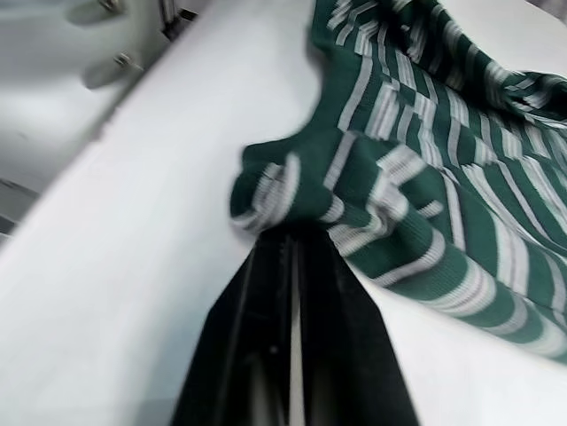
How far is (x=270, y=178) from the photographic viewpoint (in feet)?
0.299

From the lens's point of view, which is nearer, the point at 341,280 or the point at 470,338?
the point at 341,280

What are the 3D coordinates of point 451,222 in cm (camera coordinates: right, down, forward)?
(6.9, -0.1, 11.4)

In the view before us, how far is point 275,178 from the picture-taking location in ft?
0.296

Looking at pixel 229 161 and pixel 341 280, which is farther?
pixel 229 161

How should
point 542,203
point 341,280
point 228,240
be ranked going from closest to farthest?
point 341,280 → point 228,240 → point 542,203

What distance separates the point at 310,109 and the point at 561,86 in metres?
0.201

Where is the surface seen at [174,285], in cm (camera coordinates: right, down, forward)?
(-3.6, 1.9, 8.7)

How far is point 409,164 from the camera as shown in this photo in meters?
0.122

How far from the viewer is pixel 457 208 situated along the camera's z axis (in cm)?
11.8

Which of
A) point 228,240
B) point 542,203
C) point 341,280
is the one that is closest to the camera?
point 341,280

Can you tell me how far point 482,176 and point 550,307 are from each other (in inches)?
2.98

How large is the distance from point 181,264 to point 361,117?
113 mm

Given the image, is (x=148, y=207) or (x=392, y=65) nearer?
(x=148, y=207)

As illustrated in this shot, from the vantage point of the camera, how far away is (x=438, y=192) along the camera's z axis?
119 millimetres

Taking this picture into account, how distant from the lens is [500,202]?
148mm

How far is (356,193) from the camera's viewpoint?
95mm

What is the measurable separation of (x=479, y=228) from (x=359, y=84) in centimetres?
9.8

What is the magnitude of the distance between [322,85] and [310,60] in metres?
0.026

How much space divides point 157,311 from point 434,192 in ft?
0.387

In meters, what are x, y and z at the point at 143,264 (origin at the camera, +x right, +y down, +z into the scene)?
(-0.047, 0.013, 0.088)

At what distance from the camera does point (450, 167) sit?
5.99 inches

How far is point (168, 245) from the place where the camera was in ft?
0.300
